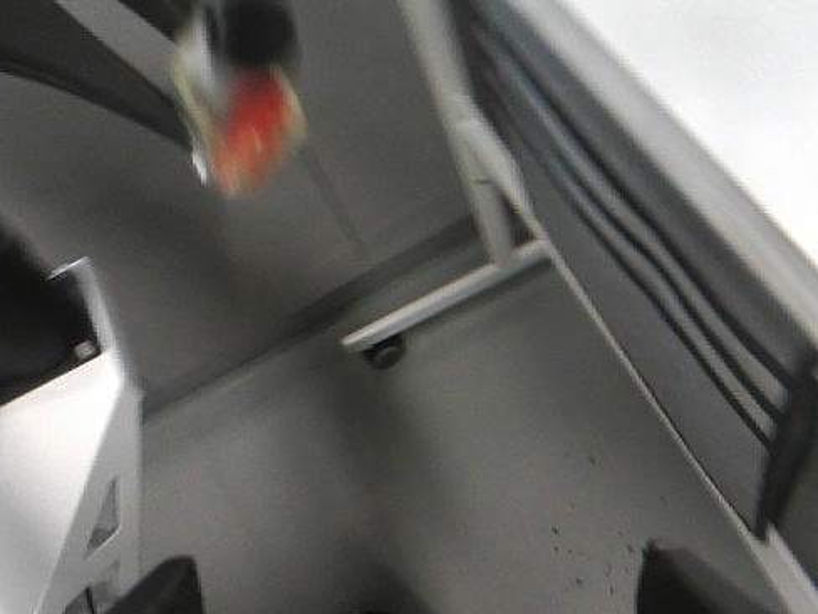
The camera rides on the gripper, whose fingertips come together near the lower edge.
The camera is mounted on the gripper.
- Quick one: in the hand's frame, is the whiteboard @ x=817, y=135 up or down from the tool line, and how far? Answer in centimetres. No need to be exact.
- up: 5 centimetres
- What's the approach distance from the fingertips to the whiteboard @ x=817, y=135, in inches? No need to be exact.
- 8 inches
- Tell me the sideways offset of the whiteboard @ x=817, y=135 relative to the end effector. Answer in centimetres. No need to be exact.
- right: 15 centimetres
